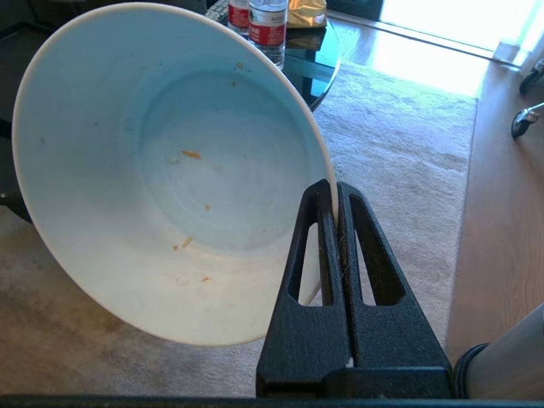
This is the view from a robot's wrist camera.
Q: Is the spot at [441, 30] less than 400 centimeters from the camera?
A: yes
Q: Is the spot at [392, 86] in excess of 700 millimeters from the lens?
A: yes
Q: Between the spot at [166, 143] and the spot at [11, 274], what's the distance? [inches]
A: 35.5 inches
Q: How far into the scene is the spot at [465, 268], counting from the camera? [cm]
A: 91.2 centimeters
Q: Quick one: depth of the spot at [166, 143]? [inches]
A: 6.7 inches
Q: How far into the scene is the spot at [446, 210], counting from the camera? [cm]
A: 103.3 centimeters
